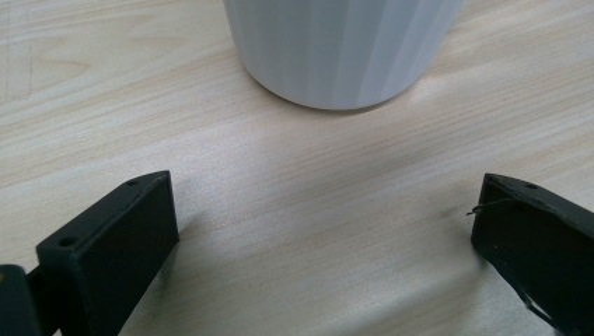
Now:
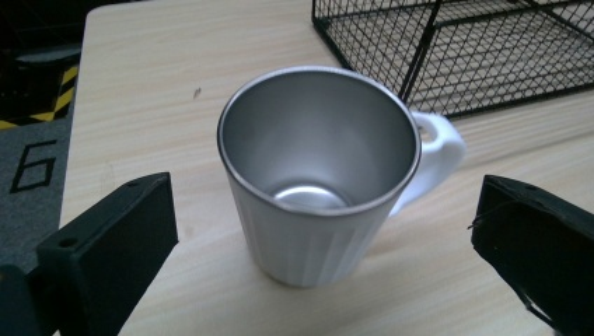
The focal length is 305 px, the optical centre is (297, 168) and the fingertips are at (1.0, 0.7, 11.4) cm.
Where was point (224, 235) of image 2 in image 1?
[207, 53]
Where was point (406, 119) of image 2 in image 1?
out of view
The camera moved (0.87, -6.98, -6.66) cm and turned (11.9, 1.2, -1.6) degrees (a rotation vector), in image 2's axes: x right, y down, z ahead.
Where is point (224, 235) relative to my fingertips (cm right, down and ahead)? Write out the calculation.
Match in image 1: (207, 53)
Lens distortion: small
Corrected for the turn = (207, 53) rotated by (-11.9, -1.2, 1.6) degrees = (207, 118)
Parallax in y = 118 − 235 = -117 px
Pixels from centre = 118 − 168 = -50 px
Depth = (focal length × move down − pixels from centre × move ahead) / parallax = (305 × (-6.98) − (-50) × (-6.66)) / (-117) = (-2128.9 − 333) / (-117) = -2461.9 / (-117) = 21.0 cm
Right of the camera = (x − centre x) × depth / focal length = (224 − 297) × 21.0 / 305 = -5.0 cm
Down from the camera = (y − centre y) × depth / focal length = (235 − 168) × 21.0 / 305 = 4.6 cm
Offset = (right, down, depth) − fingertips = (-5.0, 4.6, 21.0) − (1.0, 0.7, 11.4) = (-6.0, 3.9, 9.6) cm
If I closed now, would that point be between the fingertips? no
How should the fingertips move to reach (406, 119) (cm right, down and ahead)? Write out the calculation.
Match in image 1: out of view, so can't triangulate
Estimated depth ≈ 14.4 cm
Right of the camera = (x − centre x) × depth / focal length = (406 − 297) × 14.4 / 305 = 5.1 cm
Down from the camera = (y − centre y) × depth / focal length = (119 − 168) × 14.4 / 305 = -2.3 cm
Offset = (right, down, depth) − fingertips = (5.1, -2.3, 14.4) − (1.0, 0.7, 11.4) = (4.1, -3.0, 3.0) cm
If I closed now, would that point be between the fingertips? no
